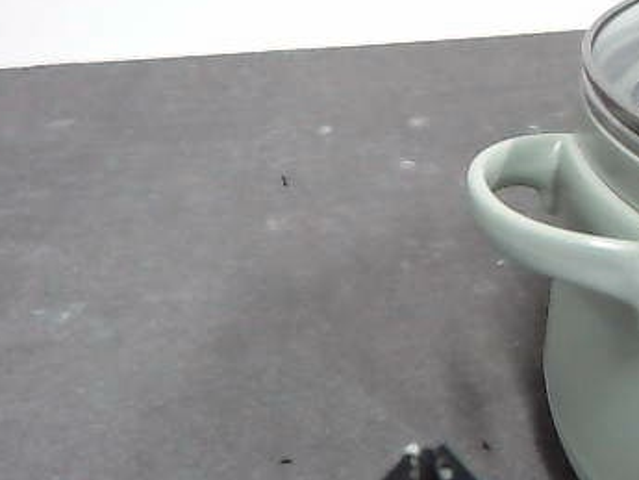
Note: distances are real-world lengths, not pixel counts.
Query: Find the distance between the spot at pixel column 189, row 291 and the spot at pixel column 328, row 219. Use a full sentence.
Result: The real-world distance between the spot at pixel column 189, row 291 and the spot at pixel column 328, row 219 is approximately 9.3 centimeters.
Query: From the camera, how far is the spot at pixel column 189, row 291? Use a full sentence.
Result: Measured from the camera, the spot at pixel column 189, row 291 is 41.3 centimeters away.
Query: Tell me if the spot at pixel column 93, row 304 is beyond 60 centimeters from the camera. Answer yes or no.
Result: no
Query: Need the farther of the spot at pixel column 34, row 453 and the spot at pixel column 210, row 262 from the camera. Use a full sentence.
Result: Between the spot at pixel column 34, row 453 and the spot at pixel column 210, row 262, the greater distance from the camera belongs to the spot at pixel column 210, row 262.
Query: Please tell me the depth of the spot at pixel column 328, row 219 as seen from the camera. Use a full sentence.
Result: Judging by eye, the spot at pixel column 328, row 219 is 46.7 centimeters from the camera.
